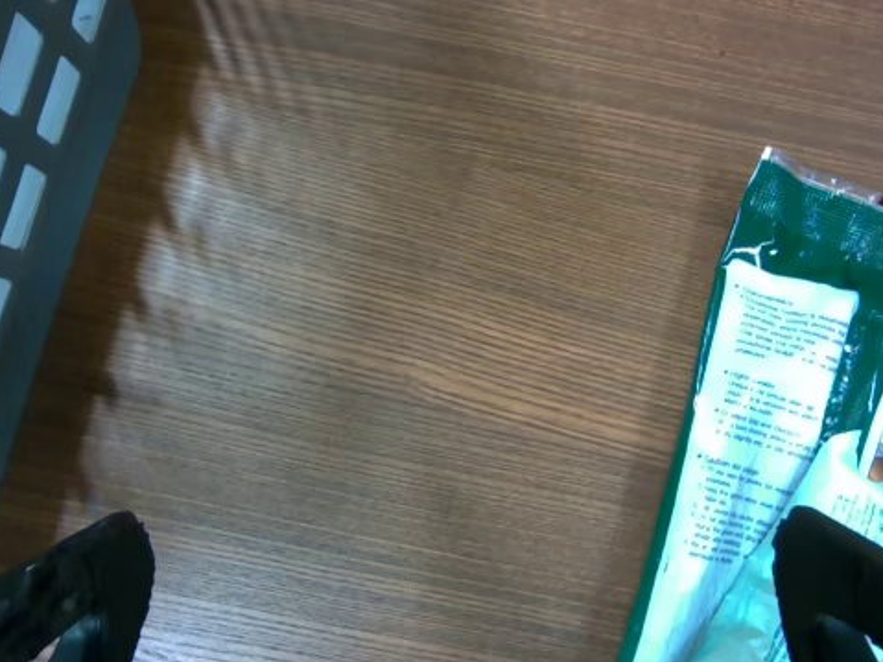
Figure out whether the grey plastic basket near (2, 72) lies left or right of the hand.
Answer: left
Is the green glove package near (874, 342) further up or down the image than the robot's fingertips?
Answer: up
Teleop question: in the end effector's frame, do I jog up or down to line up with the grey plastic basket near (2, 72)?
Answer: up
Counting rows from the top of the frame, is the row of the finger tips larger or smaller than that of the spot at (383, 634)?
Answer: smaller
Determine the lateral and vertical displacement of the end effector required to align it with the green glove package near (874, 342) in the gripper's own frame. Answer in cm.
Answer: right by 16.0 centimeters, then down by 3.3 centimeters
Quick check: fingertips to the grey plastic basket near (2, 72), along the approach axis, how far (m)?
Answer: 0.109 meters
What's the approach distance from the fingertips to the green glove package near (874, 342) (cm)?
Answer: 13.6 centimeters
